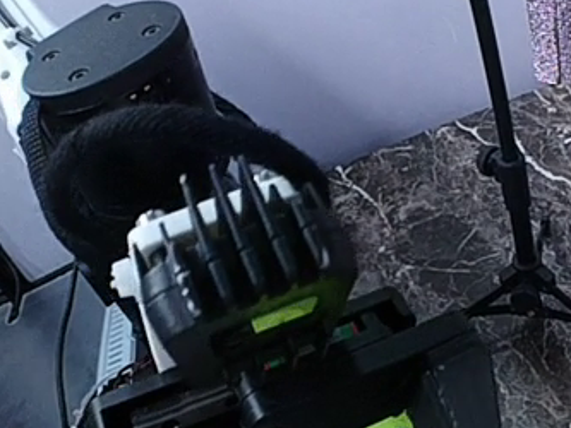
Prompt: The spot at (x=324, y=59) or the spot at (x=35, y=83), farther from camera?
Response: the spot at (x=324, y=59)

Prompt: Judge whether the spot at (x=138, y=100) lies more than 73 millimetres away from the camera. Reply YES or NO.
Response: YES

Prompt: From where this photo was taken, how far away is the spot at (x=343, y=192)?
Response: 684 millimetres

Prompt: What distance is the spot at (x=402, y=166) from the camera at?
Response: 682 millimetres

